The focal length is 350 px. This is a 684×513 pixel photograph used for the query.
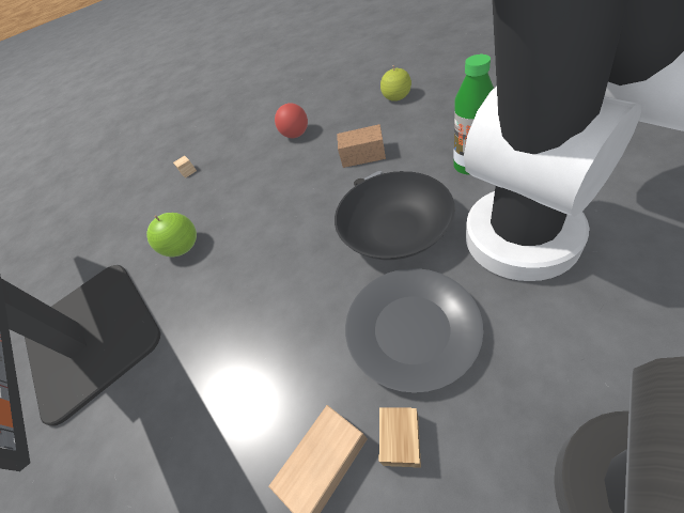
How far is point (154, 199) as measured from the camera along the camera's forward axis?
716mm

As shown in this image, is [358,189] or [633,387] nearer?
[633,387]

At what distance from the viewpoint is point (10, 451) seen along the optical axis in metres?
0.256

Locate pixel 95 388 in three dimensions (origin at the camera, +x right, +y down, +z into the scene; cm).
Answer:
(-31.9, 17.1, 45.3)

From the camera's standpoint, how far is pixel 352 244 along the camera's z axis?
0.486m

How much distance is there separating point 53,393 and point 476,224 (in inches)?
23.42

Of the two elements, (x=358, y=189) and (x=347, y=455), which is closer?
(x=347, y=455)

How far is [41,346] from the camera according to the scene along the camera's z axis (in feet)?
1.709

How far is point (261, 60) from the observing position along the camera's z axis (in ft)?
3.451

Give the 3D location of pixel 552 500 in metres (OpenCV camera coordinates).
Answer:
(0.176, 0.204, 0.292)

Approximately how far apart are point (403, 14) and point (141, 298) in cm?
102.9

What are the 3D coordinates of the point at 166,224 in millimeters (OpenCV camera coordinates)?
(-273, -49, 543)

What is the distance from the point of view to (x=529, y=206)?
362 mm

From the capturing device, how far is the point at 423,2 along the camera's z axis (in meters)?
1.038

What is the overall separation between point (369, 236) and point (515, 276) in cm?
20.0

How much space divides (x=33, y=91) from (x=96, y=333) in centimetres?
148.7

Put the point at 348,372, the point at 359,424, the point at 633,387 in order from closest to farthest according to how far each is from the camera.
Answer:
1. the point at 633,387
2. the point at 359,424
3. the point at 348,372

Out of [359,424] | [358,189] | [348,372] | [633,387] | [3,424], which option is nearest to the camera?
[633,387]

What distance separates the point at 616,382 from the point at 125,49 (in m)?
1.925

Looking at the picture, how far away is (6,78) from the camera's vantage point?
165.3 centimetres

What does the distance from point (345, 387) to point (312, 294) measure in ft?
0.448

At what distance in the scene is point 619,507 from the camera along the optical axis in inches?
9.55
